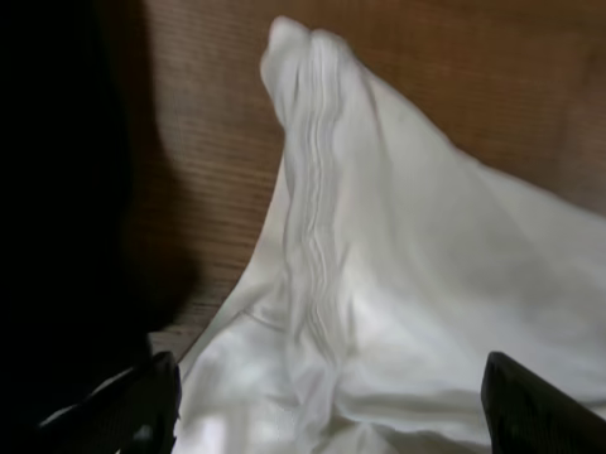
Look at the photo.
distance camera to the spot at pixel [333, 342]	151 mm
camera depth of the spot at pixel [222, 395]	153 mm
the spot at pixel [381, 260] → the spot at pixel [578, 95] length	93 mm
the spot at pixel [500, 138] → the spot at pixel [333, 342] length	96 mm
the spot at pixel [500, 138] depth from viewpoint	142 mm
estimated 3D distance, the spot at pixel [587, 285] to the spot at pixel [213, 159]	149 mm
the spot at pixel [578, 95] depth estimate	140 mm
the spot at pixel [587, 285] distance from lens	151 mm
